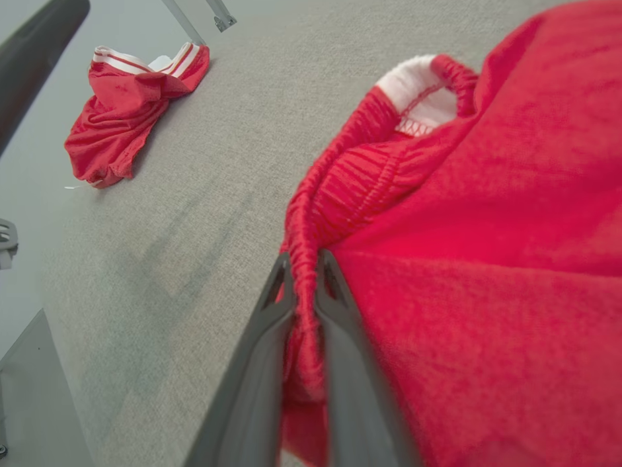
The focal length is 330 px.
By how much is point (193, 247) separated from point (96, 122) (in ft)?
0.722

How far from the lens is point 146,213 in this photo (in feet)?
0.901

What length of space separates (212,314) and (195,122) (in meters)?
0.219

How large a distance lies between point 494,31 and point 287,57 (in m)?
0.174

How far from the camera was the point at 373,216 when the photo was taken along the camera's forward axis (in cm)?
12.1

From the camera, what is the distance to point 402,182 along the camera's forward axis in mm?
117

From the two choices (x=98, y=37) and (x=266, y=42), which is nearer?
(x=266, y=42)

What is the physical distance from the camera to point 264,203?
0.671 ft

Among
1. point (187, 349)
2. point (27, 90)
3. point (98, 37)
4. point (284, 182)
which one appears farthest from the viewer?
point (98, 37)

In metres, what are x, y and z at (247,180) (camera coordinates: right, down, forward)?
(-0.045, -0.037, 0.227)

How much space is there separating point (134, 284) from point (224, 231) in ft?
0.294

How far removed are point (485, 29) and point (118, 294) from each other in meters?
0.312

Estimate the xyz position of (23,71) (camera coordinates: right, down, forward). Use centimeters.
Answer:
(-10.5, -5.9, 10.9)

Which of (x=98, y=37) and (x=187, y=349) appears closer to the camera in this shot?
(x=187, y=349)

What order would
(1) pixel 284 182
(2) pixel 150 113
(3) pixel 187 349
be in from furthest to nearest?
(2) pixel 150 113
(1) pixel 284 182
(3) pixel 187 349

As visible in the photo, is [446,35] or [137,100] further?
[137,100]

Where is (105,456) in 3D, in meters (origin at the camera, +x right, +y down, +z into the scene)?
(-0.123, 0.134, 0.183)

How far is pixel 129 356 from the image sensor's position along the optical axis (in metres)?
0.207

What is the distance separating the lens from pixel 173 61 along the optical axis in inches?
15.51

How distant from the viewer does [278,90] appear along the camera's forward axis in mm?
274

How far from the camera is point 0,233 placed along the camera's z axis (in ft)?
0.406

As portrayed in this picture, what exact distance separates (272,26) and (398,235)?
0.365 meters

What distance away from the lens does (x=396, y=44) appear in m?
0.236
